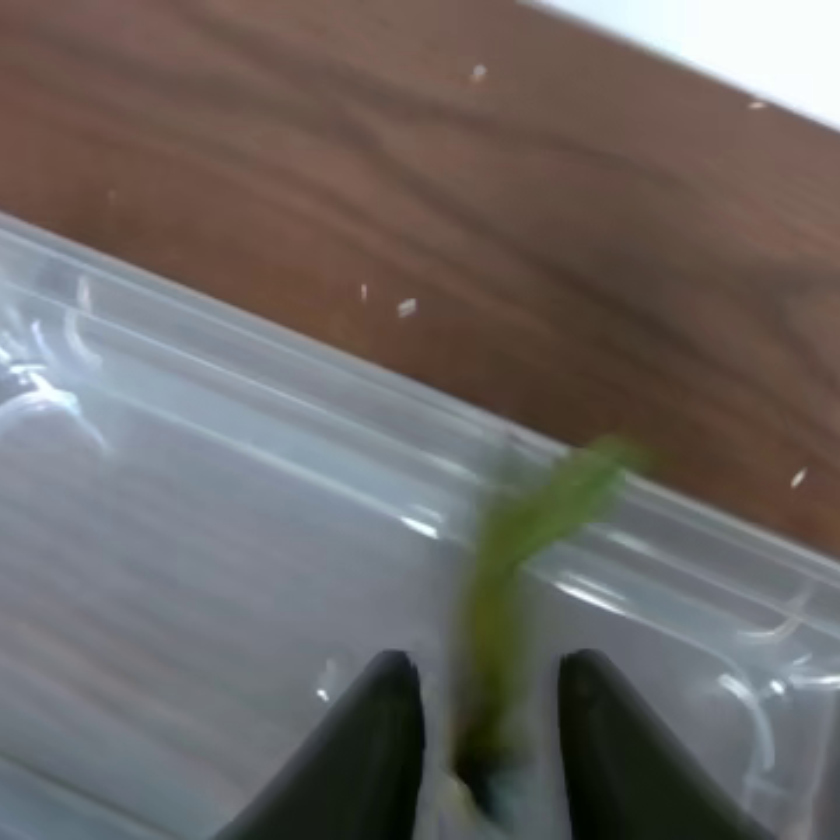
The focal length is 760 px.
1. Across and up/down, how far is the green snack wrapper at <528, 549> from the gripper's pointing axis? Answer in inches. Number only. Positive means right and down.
[+0.6, +3.2]
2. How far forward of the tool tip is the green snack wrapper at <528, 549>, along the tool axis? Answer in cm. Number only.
14.5
